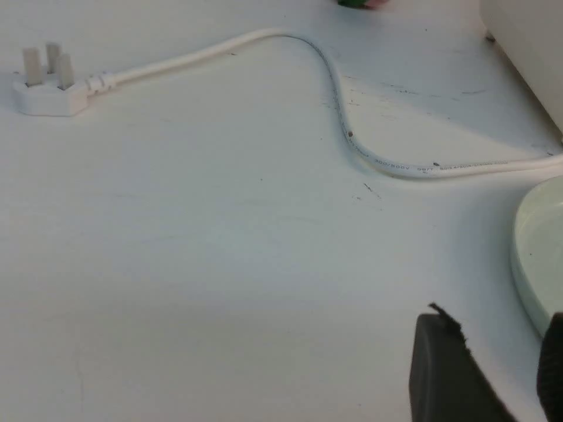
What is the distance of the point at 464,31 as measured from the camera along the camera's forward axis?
1.711 feet

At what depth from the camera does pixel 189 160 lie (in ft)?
0.999

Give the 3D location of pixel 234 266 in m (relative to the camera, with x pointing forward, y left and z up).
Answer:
(0.256, 0.023, -0.027)

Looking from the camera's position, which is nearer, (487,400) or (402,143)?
(487,400)

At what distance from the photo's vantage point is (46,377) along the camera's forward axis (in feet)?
0.662

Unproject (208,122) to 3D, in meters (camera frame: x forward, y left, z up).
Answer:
(0.333, 0.046, 0.055)

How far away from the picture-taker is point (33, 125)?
30.1 centimetres

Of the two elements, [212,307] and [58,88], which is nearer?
[212,307]

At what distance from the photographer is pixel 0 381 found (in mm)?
198

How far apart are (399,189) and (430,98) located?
0.124m

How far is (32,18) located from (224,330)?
283 mm

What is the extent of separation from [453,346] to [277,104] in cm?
28.5

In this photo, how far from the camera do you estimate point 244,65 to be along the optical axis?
0.391 meters

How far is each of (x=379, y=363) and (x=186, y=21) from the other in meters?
0.309

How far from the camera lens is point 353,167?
1.085 ft

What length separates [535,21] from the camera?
1.383 ft

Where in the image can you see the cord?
(338, 105)

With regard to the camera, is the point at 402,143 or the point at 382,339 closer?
the point at 382,339
